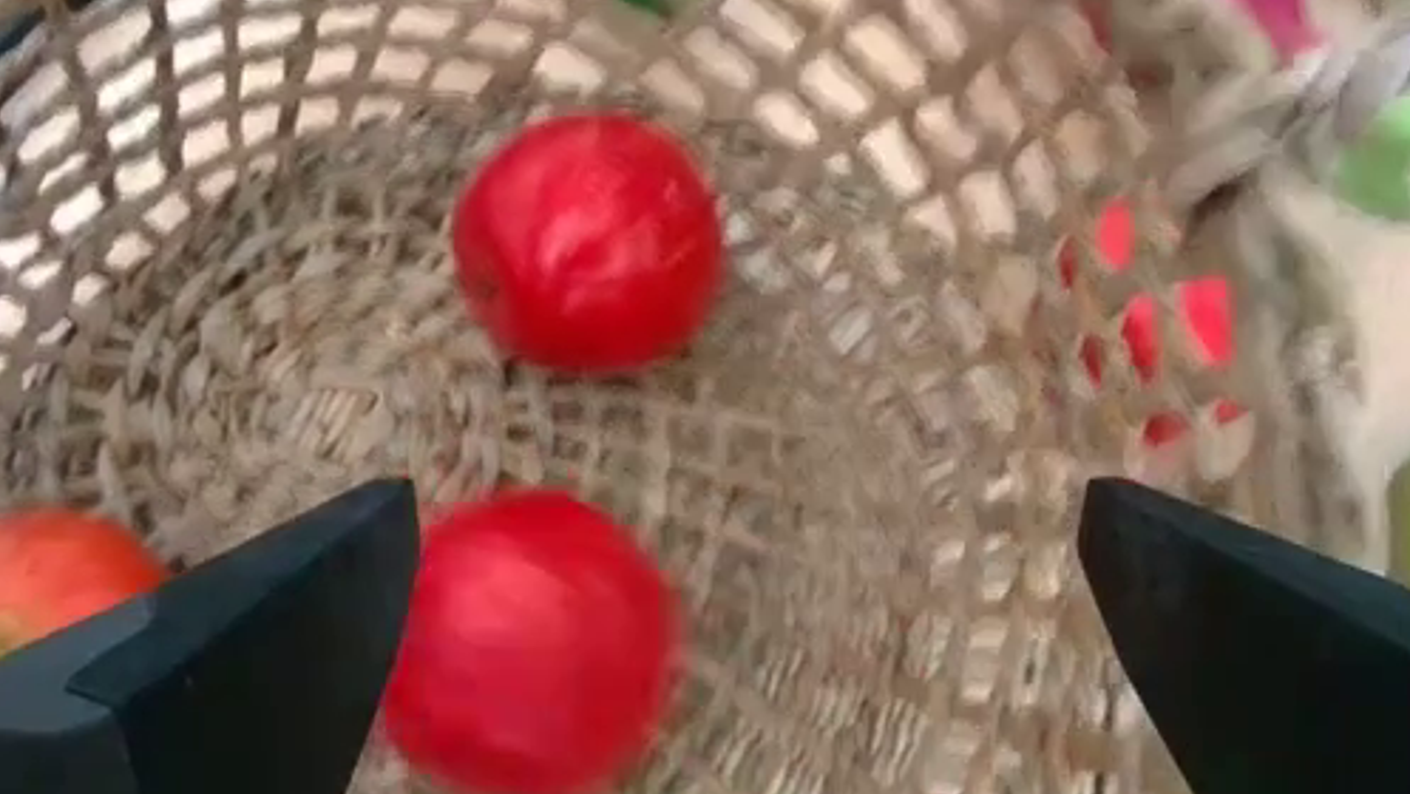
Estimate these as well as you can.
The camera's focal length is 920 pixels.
> Any idea how wide the red round fruit at pixel column 585, row 228 is, in cm? Leave out the unit.
8
> What is the direct line distance between the red round fruit at pixel column 585, row 228 and the basket at pixel column 151, row 69, in cm? Leave out the unit.
15
